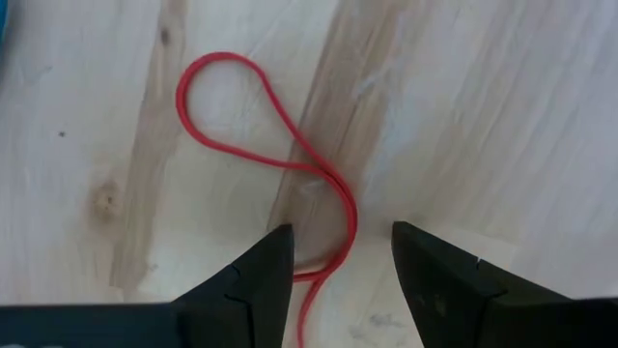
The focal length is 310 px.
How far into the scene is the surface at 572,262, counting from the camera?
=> Maybe 106mm.
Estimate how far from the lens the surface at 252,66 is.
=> It's roughly 81mm from the lens.
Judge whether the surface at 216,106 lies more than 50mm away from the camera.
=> Yep.
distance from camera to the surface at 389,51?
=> Maybe 82mm.
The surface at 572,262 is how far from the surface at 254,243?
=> ~107mm
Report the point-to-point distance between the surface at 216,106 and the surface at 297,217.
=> It's about 39mm.
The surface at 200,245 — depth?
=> Approximately 94mm.
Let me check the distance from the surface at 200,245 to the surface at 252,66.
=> 54mm
